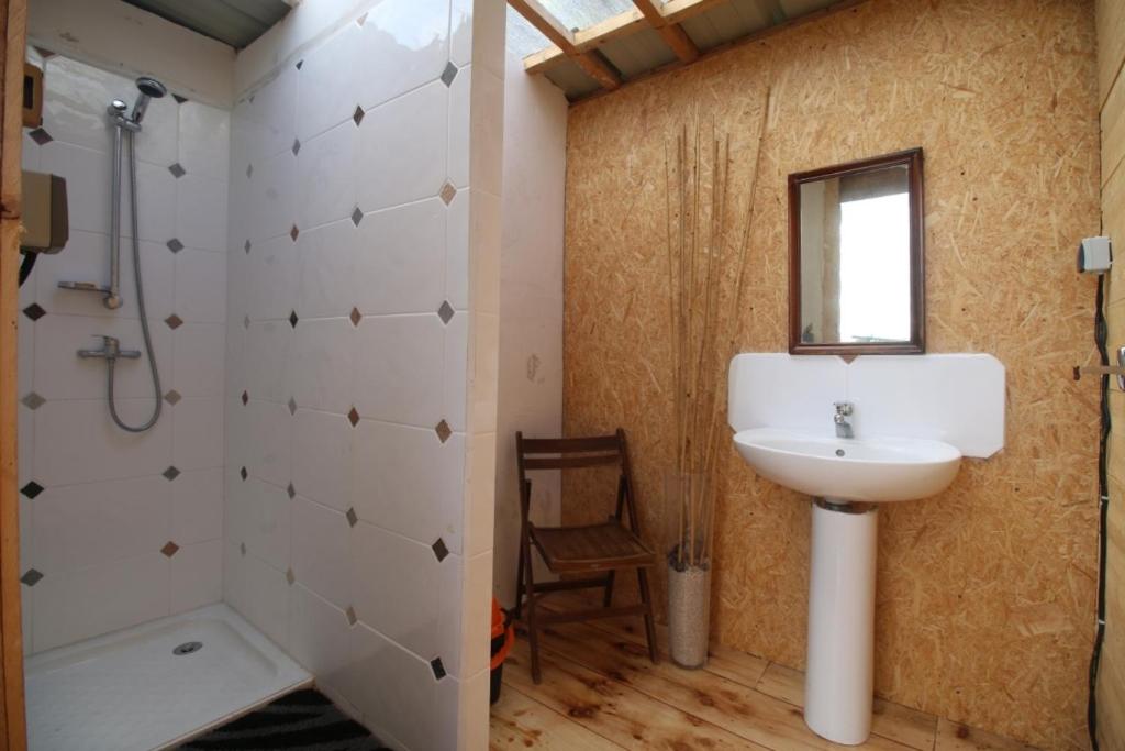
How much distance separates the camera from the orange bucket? 1.80 meters
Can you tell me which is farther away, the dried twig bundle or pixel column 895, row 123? the dried twig bundle
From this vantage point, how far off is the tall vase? 2.11 meters
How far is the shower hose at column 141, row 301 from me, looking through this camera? 2.01 meters
